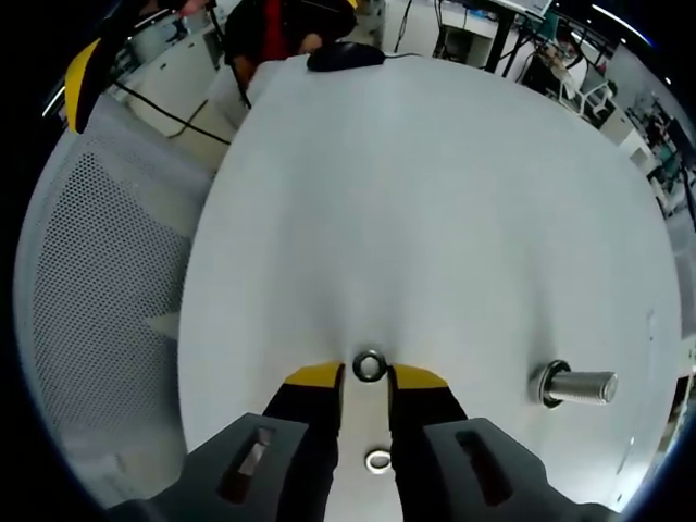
How far off is the steel washer seen at (370, 367) from whoever took this picture, in m? Answer in a sentence. Answer: The steel washer seen at (370, 367) sits about 0.121 m away.
What distance separates the spot at (307, 344) from the steel washer seen at (370, 367), in m? Tell me briefly. Answer: Around 0.038 m, point to point.
how much further back is the spot at (287, 103) compared to the spot at (307, 344)
[m] Tell me briefly. Answer: About 0.071 m further away.
Is the distance from the camera to the spot at (404, 189) greater than the distance to the spot at (361, 349)? Write 1 for yes and 0 for no. Answer: 1
Would you say the spot at (201, 318) lies more than 0.1 m from where the camera is? Write 1 for yes and 0 for no. Answer: 1
Tell me the distance between the camera and the spot at (537, 306). [m] Tell me briefly. Answer: 0.128 m or so.
